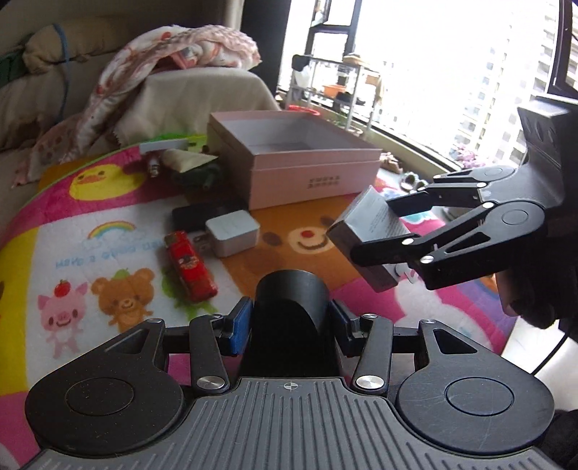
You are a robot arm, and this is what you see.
Can you see whether the pink box or the white charger cube is farther from the camera? Answer in a sentence. From the camera's viewpoint, the farther of the pink box and the white charger cube is the pink box.
In the real world, how wide is the white charger cube? Answer in a sentence. Side to side, the width of the white charger cube is about 46 mm.
Could you estimate how far the metal rack is from the camera? Answer in a sentence. The metal rack sits 1758 mm from the camera.
